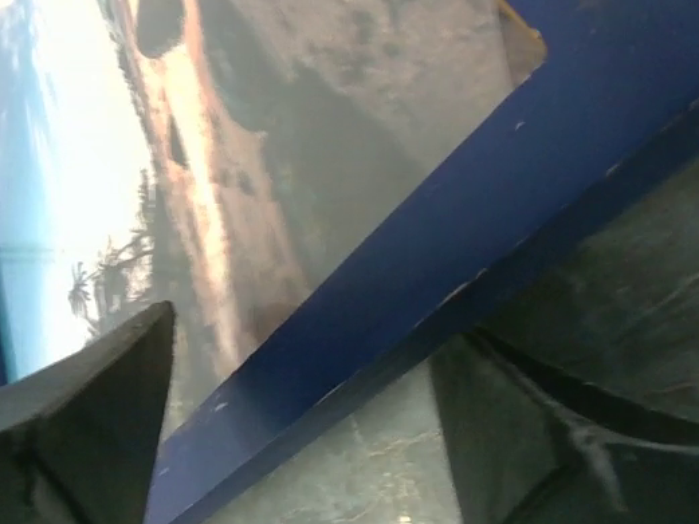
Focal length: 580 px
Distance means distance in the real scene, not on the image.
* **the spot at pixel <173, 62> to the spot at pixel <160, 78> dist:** 0.5 inches
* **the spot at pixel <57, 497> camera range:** 2.9 inches
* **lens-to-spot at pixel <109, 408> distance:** 3.7 inches
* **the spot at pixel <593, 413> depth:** 3.2 inches
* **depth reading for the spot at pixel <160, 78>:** 9.5 inches
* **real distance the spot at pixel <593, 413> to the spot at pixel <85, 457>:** 2.9 inches
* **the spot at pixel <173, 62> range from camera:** 9.2 inches
